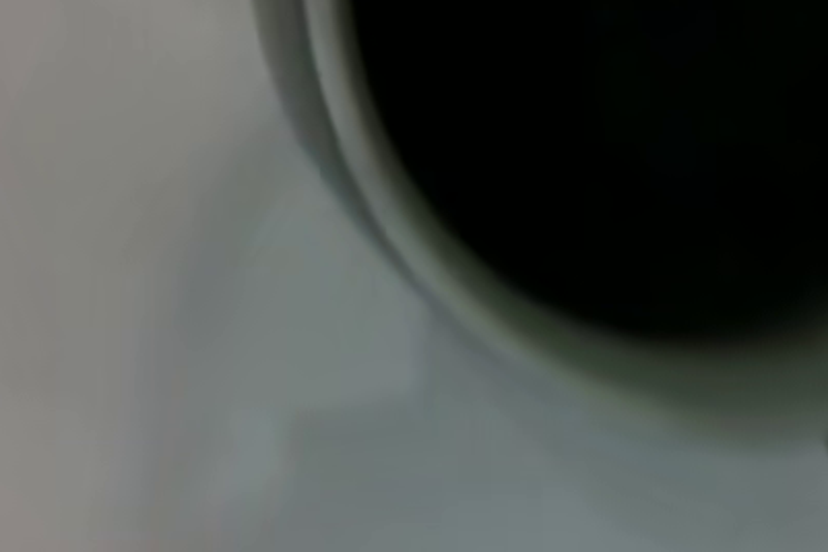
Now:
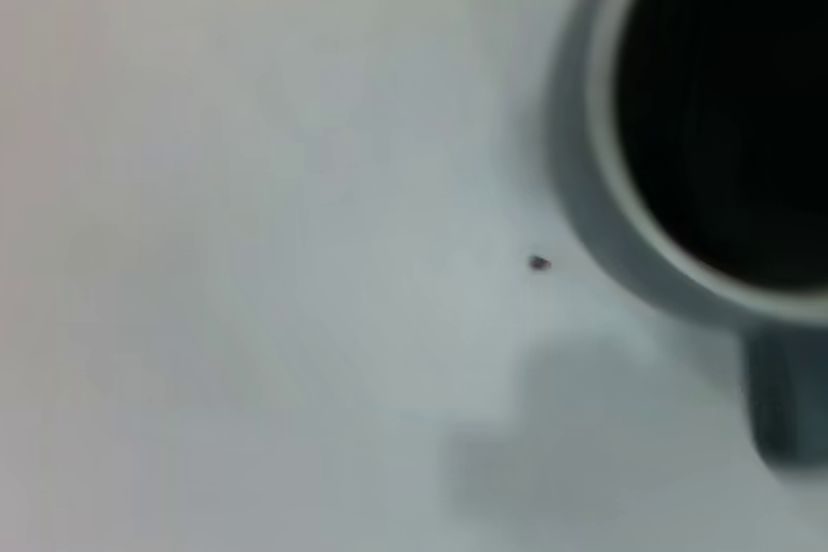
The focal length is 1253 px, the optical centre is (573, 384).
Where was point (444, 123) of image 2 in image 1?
out of view
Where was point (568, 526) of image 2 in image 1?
out of view
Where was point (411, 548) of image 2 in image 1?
out of view
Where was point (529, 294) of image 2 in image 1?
out of view
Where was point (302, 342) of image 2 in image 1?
out of view
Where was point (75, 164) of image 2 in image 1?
out of view
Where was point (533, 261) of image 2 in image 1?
out of view
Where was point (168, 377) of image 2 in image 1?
out of view
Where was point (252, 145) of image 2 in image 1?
out of view
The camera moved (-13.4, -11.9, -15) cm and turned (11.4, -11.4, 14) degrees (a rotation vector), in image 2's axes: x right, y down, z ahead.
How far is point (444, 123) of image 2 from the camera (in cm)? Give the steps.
Match in image 1: out of view, so can't triangulate
Depth by eye: about 32.4 cm
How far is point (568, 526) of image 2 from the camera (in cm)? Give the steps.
Match in image 1: out of view, so can't triangulate
Depth by eye: about 34.6 cm
